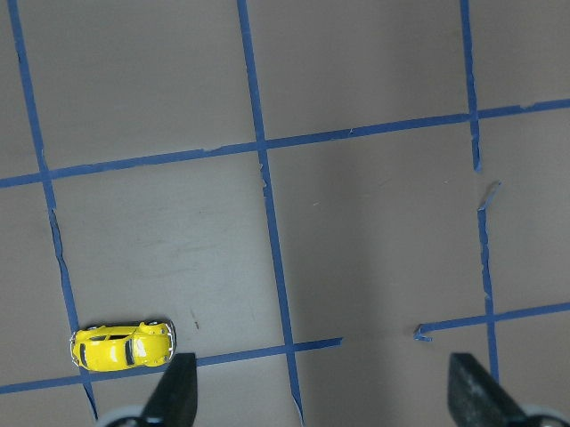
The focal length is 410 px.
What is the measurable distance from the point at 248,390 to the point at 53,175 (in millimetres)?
333

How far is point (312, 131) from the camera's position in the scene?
0.461 metres

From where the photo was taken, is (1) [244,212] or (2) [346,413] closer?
(1) [244,212]

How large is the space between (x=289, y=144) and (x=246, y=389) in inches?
11.58

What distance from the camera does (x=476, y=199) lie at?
0.476 m

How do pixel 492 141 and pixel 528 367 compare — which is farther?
pixel 528 367

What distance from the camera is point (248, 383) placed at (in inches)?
19.35

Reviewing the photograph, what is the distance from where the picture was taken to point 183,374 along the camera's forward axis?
0.130 m

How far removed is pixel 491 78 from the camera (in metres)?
0.461

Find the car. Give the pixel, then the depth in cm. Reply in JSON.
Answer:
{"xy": [123, 348], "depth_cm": 44.8}

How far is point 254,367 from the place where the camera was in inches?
19.28

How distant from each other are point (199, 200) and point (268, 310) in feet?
0.497

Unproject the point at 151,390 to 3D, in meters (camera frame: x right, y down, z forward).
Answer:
(-0.163, 0.213, 0.490)

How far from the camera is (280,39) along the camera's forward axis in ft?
1.471

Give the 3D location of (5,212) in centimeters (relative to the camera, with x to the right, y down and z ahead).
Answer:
(-31.6, -0.1, 45.8)

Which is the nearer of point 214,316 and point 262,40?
point 262,40

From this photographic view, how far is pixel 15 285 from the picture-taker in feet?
1.537

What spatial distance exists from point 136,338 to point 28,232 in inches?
6.76
